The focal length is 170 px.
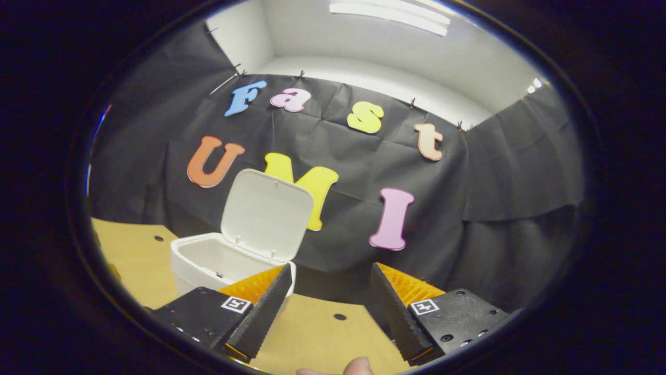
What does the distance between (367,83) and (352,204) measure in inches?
43.19

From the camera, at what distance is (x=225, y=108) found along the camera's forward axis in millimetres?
749

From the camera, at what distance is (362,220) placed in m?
0.667

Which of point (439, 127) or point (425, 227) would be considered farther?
point (439, 127)

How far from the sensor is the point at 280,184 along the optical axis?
34.3 cm

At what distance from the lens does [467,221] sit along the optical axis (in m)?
0.613

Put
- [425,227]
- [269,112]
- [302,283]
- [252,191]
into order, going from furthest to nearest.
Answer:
[269,112], [425,227], [302,283], [252,191]

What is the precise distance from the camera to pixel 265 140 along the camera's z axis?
2.378 ft

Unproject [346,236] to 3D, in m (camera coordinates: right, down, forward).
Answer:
(0.042, 0.197, 0.649)

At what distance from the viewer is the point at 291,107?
0.782 meters

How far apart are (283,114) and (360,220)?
2.401ft

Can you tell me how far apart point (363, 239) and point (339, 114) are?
2.354ft

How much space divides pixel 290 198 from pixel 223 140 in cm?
70.8

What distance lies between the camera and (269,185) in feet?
1.115

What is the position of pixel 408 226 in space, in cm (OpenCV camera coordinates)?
(31.5, 16.5, 65.8)

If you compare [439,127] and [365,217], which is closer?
[365,217]

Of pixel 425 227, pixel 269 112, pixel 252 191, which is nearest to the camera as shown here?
pixel 252 191

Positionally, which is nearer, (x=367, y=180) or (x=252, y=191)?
(x=252, y=191)

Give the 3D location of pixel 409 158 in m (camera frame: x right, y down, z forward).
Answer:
(0.361, -0.195, 0.745)

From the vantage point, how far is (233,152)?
69.0 cm

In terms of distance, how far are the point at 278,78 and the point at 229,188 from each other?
91.0cm

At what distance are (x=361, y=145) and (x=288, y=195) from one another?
1.779 feet

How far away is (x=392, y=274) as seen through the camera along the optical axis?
0.379 feet
